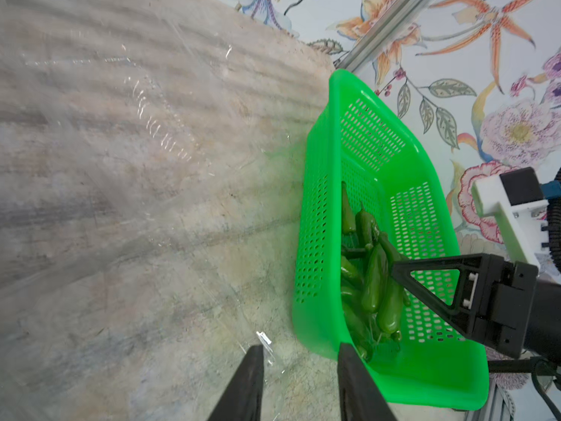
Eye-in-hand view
To grasp the bright green perforated basket at (362, 150), the jaws have to slide right.
To be level with the bright green perforated basket at (362, 150), the gripper must still advance 390 millimetres.
